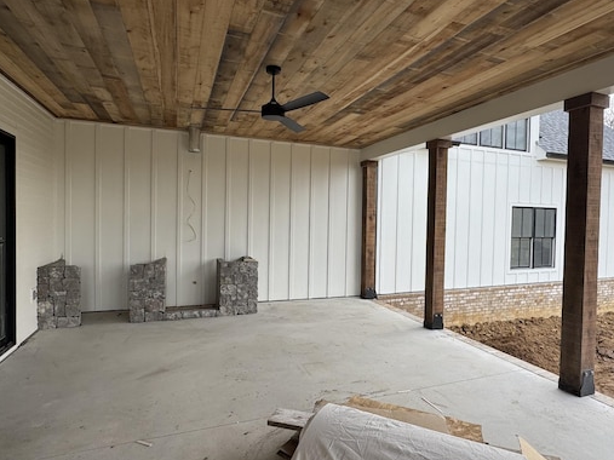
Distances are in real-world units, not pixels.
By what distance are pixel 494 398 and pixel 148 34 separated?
411cm

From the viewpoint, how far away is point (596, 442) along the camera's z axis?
258 cm

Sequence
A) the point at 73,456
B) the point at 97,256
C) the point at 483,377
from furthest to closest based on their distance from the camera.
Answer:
the point at 97,256
the point at 483,377
the point at 73,456

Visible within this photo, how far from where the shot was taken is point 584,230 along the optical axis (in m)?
3.20

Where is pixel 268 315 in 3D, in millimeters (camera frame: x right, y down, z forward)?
(-591, 1324, 5997)

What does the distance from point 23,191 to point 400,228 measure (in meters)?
5.93

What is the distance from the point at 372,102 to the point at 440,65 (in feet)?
3.91

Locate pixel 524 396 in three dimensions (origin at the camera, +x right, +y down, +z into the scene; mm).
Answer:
(1925, 1466, 3292)

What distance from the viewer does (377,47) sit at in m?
2.99

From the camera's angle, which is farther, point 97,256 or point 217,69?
point 97,256

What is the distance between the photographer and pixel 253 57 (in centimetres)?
330

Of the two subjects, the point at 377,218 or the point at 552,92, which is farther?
the point at 377,218

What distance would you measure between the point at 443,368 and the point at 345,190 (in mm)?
3984

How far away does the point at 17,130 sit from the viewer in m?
4.44

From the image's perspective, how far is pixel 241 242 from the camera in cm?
661

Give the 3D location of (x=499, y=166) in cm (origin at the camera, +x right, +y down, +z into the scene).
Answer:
(422, -139, 814)

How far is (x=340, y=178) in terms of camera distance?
715 cm

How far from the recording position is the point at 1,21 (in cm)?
288

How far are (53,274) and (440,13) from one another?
17.5ft

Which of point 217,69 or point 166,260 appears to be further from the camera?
point 166,260

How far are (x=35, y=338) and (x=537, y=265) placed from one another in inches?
379

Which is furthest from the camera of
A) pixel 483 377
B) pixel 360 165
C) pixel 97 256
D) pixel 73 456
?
pixel 360 165

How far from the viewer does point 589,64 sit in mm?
3038
